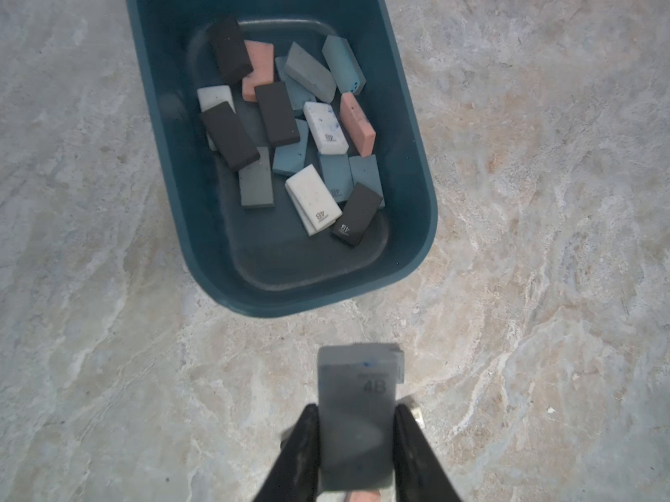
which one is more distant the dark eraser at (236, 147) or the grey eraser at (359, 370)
dark eraser

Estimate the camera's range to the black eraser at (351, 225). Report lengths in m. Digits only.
0.232

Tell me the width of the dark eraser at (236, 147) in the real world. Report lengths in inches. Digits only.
0.9

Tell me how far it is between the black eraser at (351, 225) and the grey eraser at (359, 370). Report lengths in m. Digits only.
0.157

